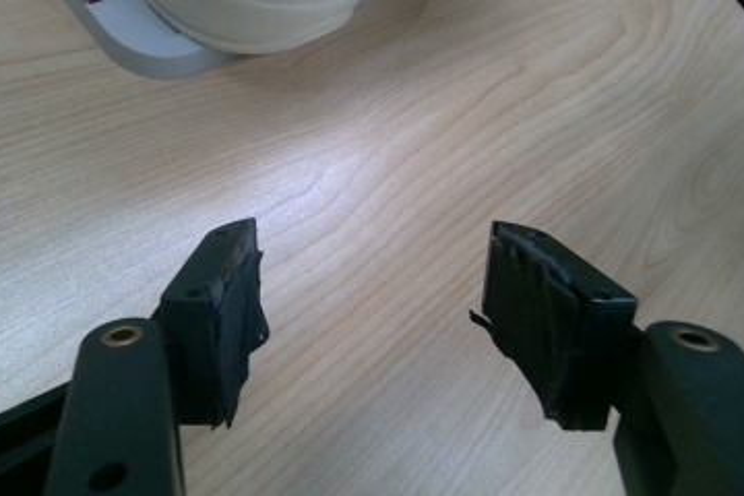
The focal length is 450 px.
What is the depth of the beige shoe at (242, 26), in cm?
16.9
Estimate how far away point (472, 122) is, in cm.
22.6
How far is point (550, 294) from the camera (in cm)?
8.0
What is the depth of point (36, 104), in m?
0.15
